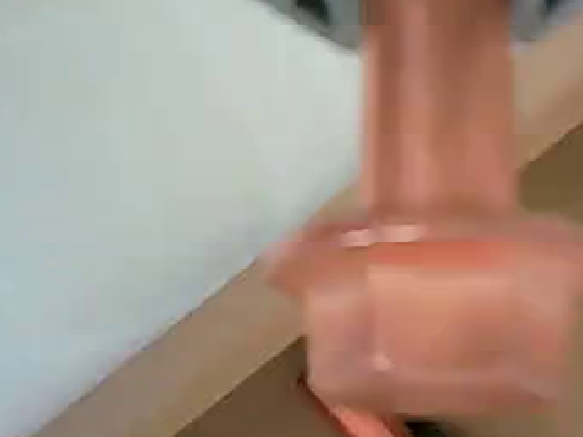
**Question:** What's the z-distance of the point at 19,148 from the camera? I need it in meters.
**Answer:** 0.26 m

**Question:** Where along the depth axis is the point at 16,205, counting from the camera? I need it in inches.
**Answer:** 10 in

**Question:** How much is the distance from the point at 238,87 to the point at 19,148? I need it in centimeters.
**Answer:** 8 cm

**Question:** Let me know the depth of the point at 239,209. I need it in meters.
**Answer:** 0.26 m

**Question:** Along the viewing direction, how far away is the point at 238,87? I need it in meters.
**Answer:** 0.26 m

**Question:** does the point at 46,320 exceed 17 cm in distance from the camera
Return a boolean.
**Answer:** True

